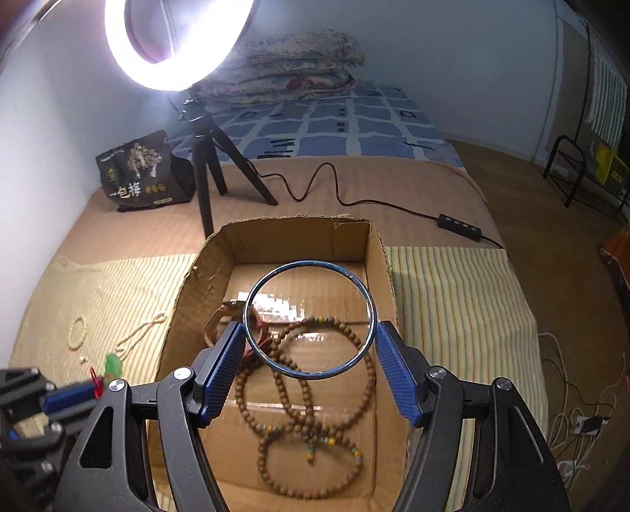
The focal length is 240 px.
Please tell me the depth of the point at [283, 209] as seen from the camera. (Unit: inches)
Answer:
The depth of the point at [283, 209] is 14.2 in.
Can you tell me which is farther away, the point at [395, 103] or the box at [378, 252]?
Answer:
Comparing the box at [378, 252] and the point at [395, 103], the more distant object is the point at [395, 103].
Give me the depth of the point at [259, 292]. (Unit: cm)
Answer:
The z-distance from the camera to the point at [259, 292] is 25.5 cm.
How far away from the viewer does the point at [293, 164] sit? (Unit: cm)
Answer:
Seen from the camera, the point at [293, 164] lies at a depth of 44.2 cm.
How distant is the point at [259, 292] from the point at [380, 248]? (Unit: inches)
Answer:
The actual distance between the point at [380, 248] and the point at [259, 292] is close to 5.3 in.
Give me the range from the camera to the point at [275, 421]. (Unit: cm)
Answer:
Looking through the camera, the point at [275, 421] is about 17.0 cm away.
